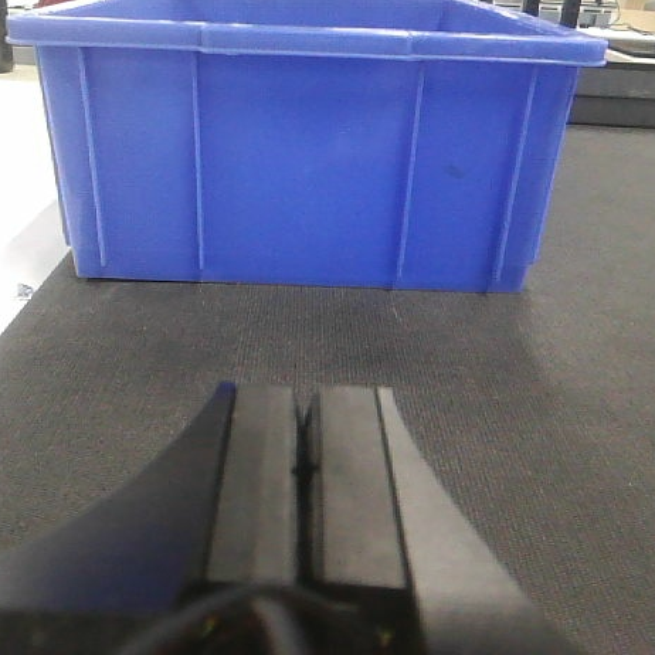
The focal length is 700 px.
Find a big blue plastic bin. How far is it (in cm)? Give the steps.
Position in the image: (284, 136)
Endpoints: (50, 128), (559, 145)
Size in the image = √((559 - 50)² + (145 - 128)²) = 509 px
Physical size ≈ 31.3 cm
Depth = focal length · physical size / size in the image = 700 · 31.3 / 509 = 43.0 cm
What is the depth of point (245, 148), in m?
0.432
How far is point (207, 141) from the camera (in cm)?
42.9
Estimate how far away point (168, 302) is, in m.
0.455
